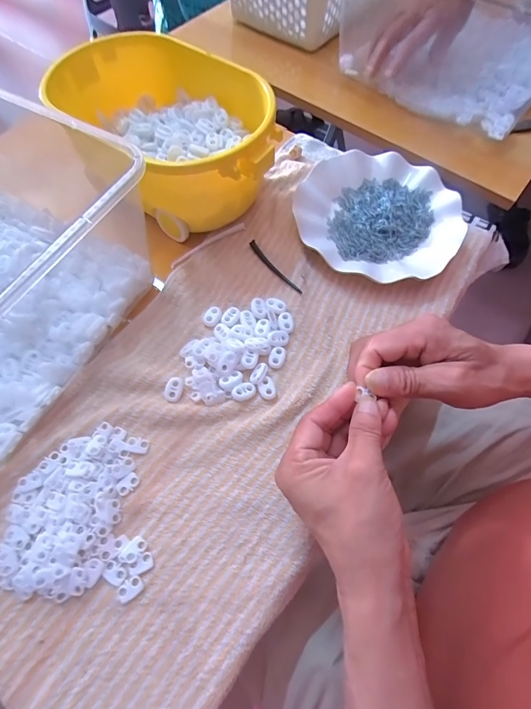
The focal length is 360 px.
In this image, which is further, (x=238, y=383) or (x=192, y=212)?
(x=192, y=212)

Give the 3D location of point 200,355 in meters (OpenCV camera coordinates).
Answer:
(-0.059, 0.001, 0.330)

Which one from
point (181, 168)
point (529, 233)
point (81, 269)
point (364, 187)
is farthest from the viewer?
point (529, 233)

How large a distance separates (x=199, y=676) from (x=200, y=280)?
32.6 centimetres

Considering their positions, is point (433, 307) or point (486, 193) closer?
point (433, 307)

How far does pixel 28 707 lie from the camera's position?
0.781 ft

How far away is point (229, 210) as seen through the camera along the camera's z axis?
0.380 meters

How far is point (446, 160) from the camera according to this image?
484 millimetres

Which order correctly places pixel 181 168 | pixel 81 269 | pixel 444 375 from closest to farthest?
1. pixel 444 375
2. pixel 181 168
3. pixel 81 269

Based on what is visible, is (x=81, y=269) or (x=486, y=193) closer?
(x=81, y=269)

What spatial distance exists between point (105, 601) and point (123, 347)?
0.678ft

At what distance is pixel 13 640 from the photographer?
253 millimetres

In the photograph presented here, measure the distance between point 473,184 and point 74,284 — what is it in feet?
1.617

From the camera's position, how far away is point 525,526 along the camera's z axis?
0.850ft

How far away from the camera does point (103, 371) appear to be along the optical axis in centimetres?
32.7

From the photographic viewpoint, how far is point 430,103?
1.676ft

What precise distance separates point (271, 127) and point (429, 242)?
0.668 feet

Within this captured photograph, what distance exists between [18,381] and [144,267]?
6.03 inches

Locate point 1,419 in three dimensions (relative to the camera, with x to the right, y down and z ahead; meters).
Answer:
(-0.222, 0.054, 0.303)

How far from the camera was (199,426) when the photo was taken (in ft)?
1.039

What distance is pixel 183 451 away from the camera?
0.309 meters

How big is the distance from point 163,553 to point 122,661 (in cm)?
6.8

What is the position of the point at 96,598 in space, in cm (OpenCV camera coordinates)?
(-12.3, 17.8, 26.4)
